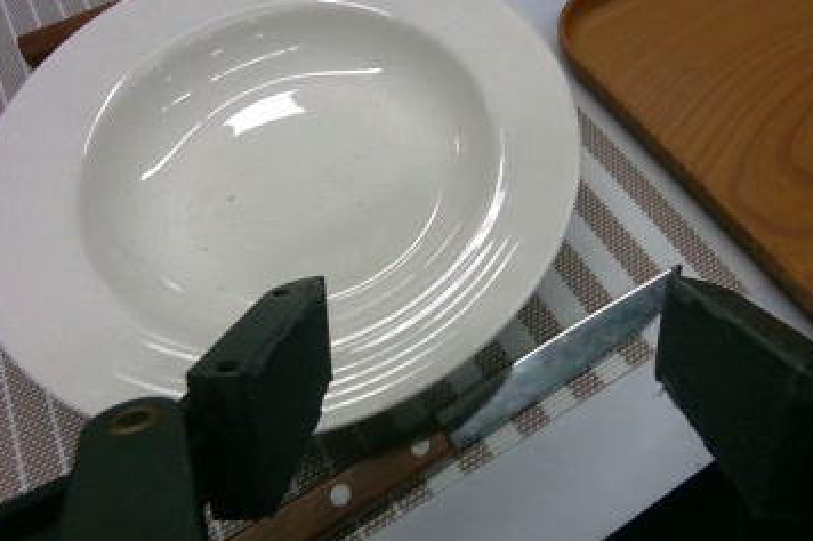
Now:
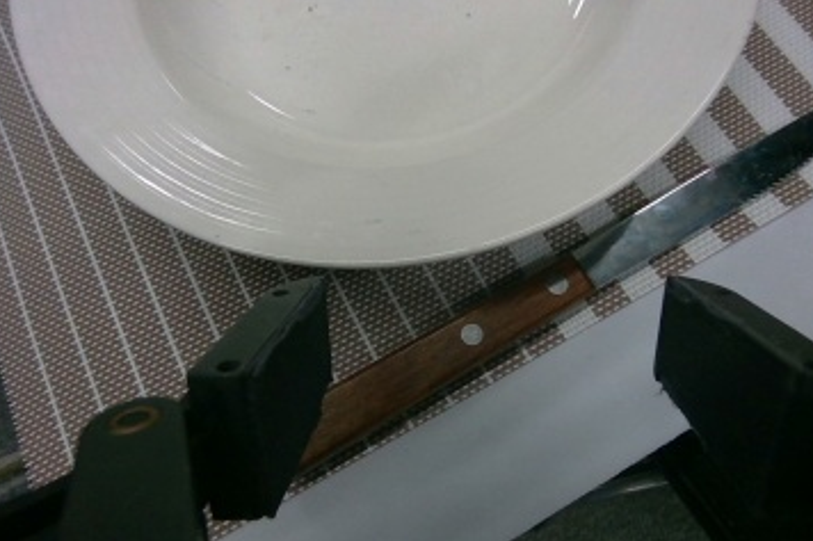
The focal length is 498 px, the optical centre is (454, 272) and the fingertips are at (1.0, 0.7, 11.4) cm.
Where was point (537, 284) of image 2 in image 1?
[403, 445]
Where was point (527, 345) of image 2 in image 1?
[398, 500]
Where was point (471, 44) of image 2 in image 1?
[362, 227]
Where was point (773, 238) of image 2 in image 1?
[620, 394]
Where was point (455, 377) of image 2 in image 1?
[328, 534]
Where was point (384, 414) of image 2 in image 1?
out of view
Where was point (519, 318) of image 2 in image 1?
[385, 478]
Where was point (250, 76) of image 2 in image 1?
[171, 257]
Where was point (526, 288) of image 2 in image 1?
[394, 450]
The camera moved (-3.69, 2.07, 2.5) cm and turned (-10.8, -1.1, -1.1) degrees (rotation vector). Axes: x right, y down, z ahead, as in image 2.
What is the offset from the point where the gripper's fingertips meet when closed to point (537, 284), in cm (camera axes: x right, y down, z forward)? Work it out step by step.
Same point in image 1: (403, 445)
Lens distortion: small
With the camera's turn undone = (403, 445) rotated by (10.8, 1.1, 1.1) degrees = (412, 344)
Parallax in x = 412 - 537 = -125 px
Pixels from centre = 412 - 454 = -42 px
Depth = (focal length * move right - pixels from centre * move ahead) / parallax = (498 * (-3.69) - (-42) * 2.5) / (-125) = (-1837.62 - (-105)) / (-125) = -1732.62 / (-125) = 13.9 cm
Right of the camera = (x - centre x) * depth / focal length = (537 - 454) * 13.9 / 498 = 2.3 cm
Down from the camera = (y - centre y) * depth / focal length = (284 - 272) * 13.9 / 498 = 0.3 cm
From the fingertips = (right, down, depth) - fingertips = (2.3, 0.3, 13.9) - (1.0, 0.7, 11.4) = (1.3, -0.4, 2.5) cm
Between the fingers? no
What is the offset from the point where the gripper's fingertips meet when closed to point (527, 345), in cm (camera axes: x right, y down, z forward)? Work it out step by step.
Same point in image 1: (398, 500)
Lens distortion: small
With the camera's turn undone = (398, 500) rotated by (10.8, 1.1, 1.1) degrees = (408, 393)
Parallax in x = 408 - 527 = -119 px
Pixels from centre = 408 - 454 = -46 px
Depth = (focal length * move right - pixels from centre * move ahead) / parallax = (498 * (-3.69) - (-46) * 2.5) / (-119) = (-1837.62 - (-115)) / (-119) = -1722.62 / (-119) = 14.5 cm
Right of the camera = (x - centre x) * depth / focal length = (527 - 454) * 14.5 / 498 = 2.1 cm
Down from the camera = (y - centre y) * depth / focal length = (345 - 272) * 14.5 / 498 = 2.1 cm
From the fingertips = (right, down, depth) - fingertips = (2.1, 2.1, 14.5) - (1.0, 0.7, 11.4) = (1.1, 1.4, 3.1) cm
Between the fingers? no
